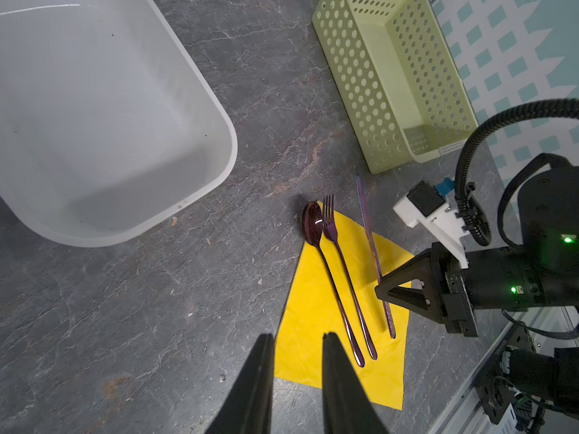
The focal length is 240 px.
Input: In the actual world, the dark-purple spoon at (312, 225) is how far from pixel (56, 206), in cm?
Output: 24.8cm
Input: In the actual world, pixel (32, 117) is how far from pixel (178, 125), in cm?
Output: 11.9cm
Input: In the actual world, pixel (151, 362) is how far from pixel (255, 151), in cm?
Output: 23.5cm
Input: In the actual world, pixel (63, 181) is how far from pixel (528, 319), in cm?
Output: 78.9cm
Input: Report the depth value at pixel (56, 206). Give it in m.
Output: 0.218m
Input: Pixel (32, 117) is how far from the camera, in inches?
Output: 8.8in
